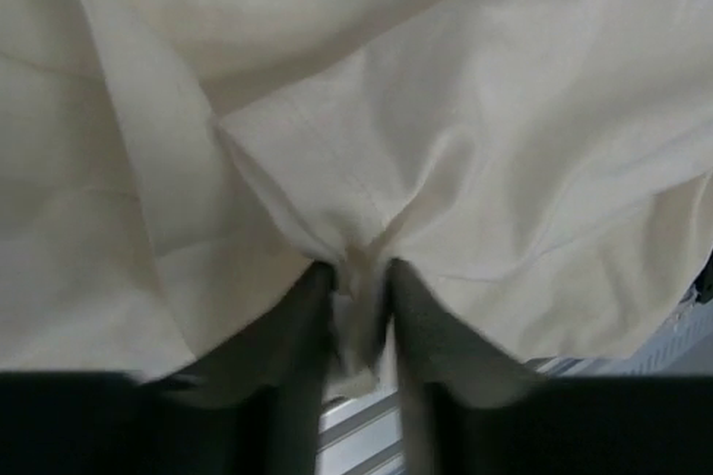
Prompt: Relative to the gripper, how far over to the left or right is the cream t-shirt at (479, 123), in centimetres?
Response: The TCP must translate sideways to align with the cream t-shirt at (479, 123), by 4.1 cm right.

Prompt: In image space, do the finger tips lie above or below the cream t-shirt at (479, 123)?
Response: In the photo, the finger tips are below the cream t-shirt at (479, 123).

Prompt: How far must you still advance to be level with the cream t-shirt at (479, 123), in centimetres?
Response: For the fingertips to be even with the cream t-shirt at (479, 123), the arm must advance 6.5 cm.

